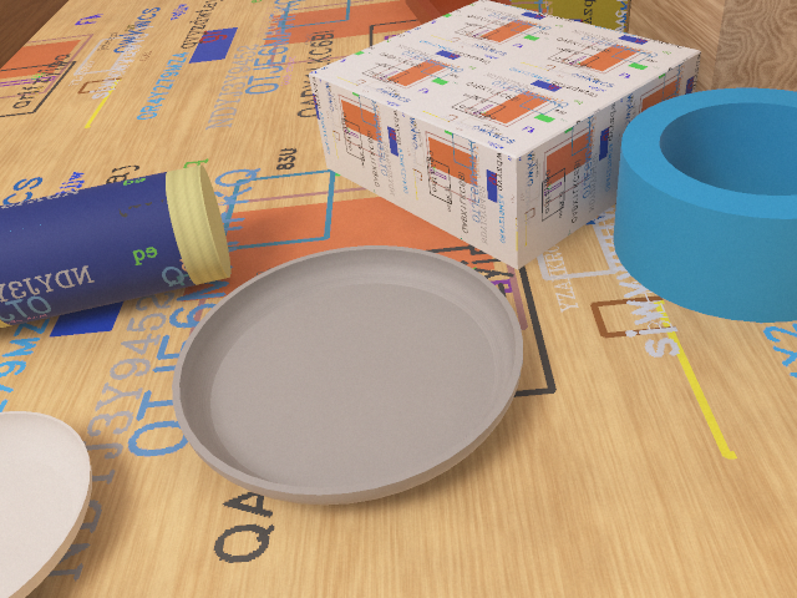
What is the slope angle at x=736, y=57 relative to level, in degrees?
about 90°
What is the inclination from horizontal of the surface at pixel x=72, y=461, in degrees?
about 45°
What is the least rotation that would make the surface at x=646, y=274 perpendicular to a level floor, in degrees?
about 0°
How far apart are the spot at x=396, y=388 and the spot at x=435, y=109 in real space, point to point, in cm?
about 13.3 centimeters
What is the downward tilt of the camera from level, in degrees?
about 39°
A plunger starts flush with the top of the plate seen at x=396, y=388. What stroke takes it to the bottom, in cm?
about 1.3 centimeters
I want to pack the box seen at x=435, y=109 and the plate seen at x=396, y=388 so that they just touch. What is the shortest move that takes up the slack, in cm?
about 2.7 centimeters
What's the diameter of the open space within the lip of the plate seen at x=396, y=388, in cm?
about 12.5 centimeters
